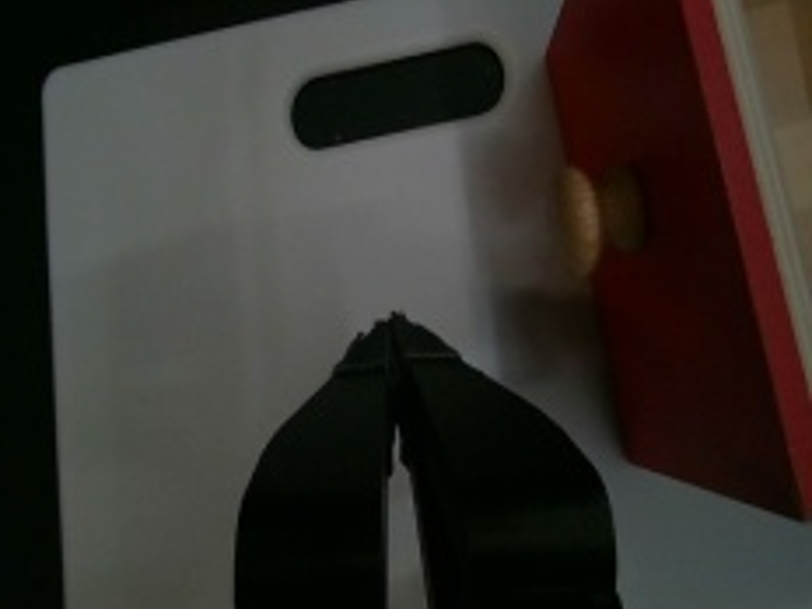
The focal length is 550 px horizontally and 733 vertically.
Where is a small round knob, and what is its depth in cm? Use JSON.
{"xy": [596, 215], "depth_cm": 14.1}
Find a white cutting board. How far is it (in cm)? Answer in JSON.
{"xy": [211, 267], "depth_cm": 21.1}
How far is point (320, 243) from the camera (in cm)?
20.8
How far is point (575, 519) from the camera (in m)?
0.072
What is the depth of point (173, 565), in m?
0.196
